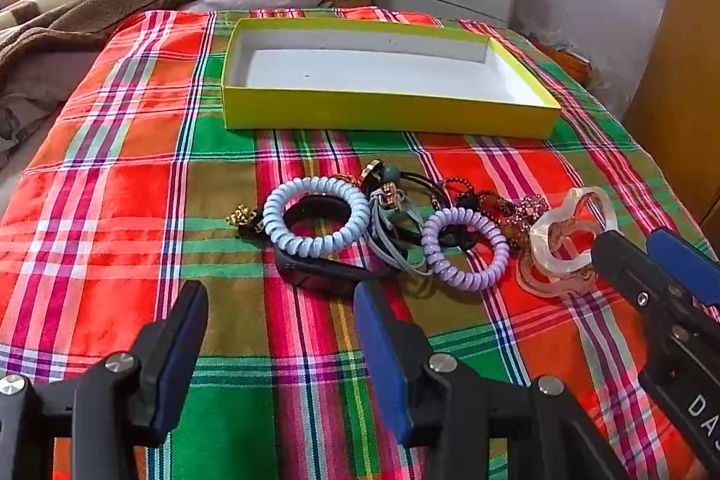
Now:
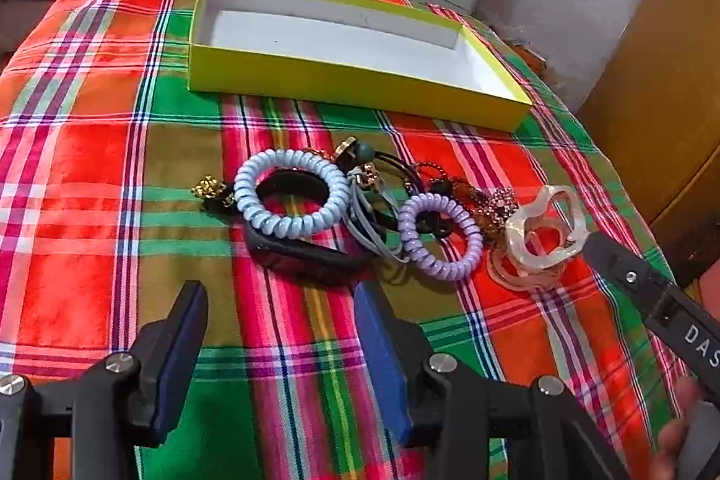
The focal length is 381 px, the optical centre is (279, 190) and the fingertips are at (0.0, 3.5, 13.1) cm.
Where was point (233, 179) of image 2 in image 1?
[262, 207]
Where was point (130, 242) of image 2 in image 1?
[172, 267]
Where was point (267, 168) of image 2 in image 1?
[294, 195]
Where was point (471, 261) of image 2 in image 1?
[496, 270]
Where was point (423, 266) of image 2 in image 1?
[445, 277]
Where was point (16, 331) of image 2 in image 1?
[68, 344]
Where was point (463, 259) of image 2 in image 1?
[488, 269]
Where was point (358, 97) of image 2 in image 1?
[386, 121]
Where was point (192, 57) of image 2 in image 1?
[225, 99]
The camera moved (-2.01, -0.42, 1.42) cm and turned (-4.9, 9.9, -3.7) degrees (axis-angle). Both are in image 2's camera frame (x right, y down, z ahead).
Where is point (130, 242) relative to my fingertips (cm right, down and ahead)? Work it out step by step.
Match in image 1: (172, 267)
Lens distortion: too large to triangulate
Depth: about 16.0 cm
Right of the camera: about -6.6 cm
Down from the camera: about 2.3 cm
Offset = (right, down, depth) - fingertips = (-6.6, 2.3, 16.0) - (0.0, 3.5, 13.1) = (-6.6, -1.2, 2.9) cm
Would closing now pinch that exact spot? no
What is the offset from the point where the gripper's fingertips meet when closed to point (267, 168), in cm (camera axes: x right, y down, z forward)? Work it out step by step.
Match in image 1: (294, 195)
Lens distortion: small
With the camera's turn undone = (294, 195) rotated by (4.9, -9.9, 3.7) degrees = (229, 161)
Parallax in x = 229 - 267 = -38 px
Pixels from centre = 229 - 279 = -50 px
Depth = (focal length * move right - pixels from centre * move ahead) / parallax = (381 * (-2.01) - (-50) * 1.42) / (-38) = (-765.81 - (-71)) / (-38) = -694.81 / (-38) = 18.3 cm
Right of the camera = (x - centre x) * depth / focal length = (267 - 279) * 18.3 / 381 = -0.6 cm
Down from the camera = (y - centre y) * depth / focal length = (168 - 190) * 18.3 / 381 = -1.1 cm
Offset = (right, down, depth) - fingertips = (-0.6, -1.1, 18.3) - (0.0, 3.5, 13.1) = (-0.6, -4.6, 5.2) cm
Would closing now pinch that exact spot? no
